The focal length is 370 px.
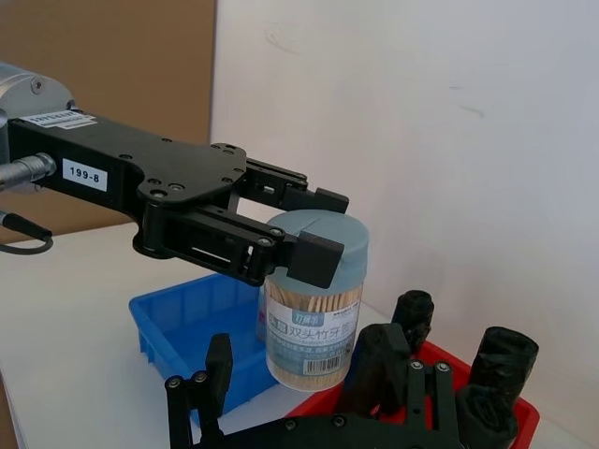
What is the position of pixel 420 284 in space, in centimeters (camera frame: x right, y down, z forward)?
(19.1, 9.3, 57.3)

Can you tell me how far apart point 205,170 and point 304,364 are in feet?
0.33

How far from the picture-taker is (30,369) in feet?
1.44

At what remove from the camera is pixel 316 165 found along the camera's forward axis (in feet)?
2.21

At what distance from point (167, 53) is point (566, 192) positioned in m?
0.72

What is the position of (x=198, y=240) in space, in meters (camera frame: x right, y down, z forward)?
(-0.036, 0.006, 0.134)

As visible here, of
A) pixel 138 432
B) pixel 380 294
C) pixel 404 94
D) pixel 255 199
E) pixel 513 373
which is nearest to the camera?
pixel 255 199

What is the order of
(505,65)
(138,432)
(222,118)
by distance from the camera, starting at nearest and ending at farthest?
1. (138,432)
2. (505,65)
3. (222,118)

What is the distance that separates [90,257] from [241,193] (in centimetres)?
56.1

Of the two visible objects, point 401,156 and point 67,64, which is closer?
point 401,156

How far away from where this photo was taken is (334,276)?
0.15 metres

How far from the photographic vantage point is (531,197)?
441mm

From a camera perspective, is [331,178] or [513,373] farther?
[331,178]

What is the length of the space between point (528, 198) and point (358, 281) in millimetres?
381

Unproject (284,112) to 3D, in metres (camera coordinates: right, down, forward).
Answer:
(-0.027, -0.214, 0.702)

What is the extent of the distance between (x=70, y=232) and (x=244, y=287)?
1.363 feet

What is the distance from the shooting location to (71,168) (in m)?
0.15

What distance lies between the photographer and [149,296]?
46.8 cm

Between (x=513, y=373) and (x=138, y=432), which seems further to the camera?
(x=138, y=432)

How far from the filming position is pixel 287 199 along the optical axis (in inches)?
7.96

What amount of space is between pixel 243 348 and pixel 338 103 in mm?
413

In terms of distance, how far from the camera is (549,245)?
43.7 centimetres

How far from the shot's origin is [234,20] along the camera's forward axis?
0.74m
